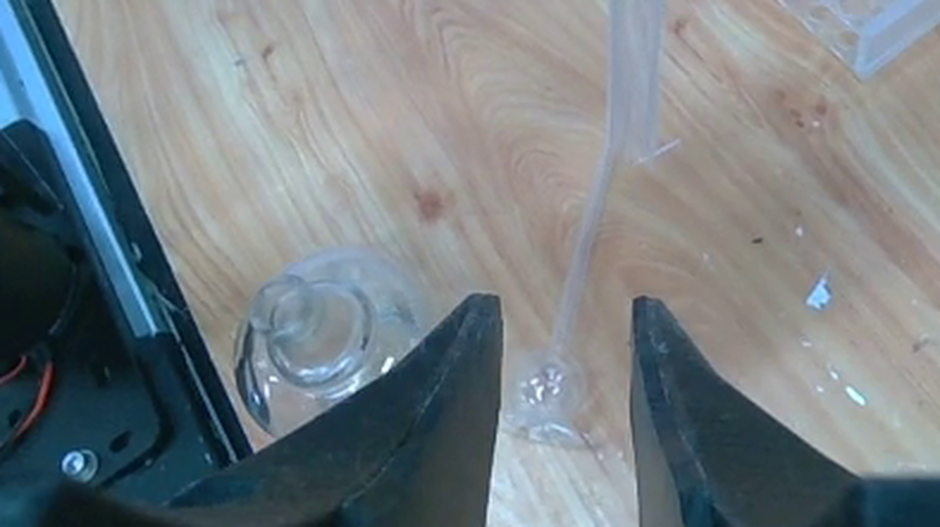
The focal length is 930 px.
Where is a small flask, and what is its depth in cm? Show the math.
Position in the image: (342, 313)
Opposite edges: (237, 384), (406, 275)
Span in pixels = √((406 - 237)² + (384 - 275)²) = 201 px
Real span ≈ 7.3 cm
Distance = focal length × real span / span in pixels = 930 × 7.3 / 201 = 33.8 cm
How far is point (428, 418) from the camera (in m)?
0.094
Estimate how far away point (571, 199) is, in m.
0.407
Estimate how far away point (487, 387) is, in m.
0.130
